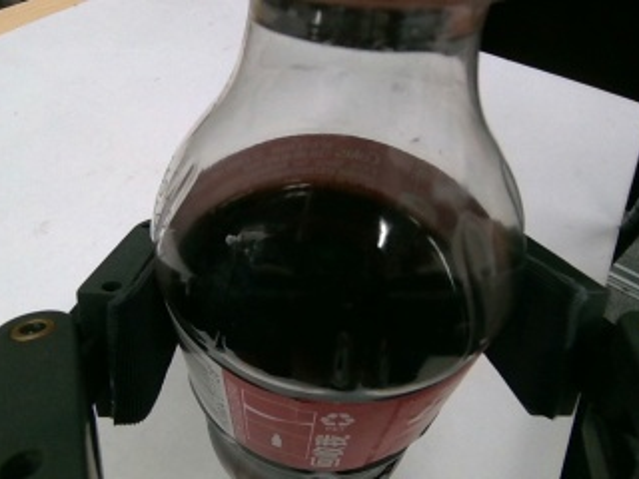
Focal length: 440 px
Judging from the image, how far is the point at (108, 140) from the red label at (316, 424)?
I get 27.7 centimetres.
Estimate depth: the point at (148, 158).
28.2 centimetres, roughly.
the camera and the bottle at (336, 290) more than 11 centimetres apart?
no
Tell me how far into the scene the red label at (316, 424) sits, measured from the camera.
Depth: 7.5 centimetres.
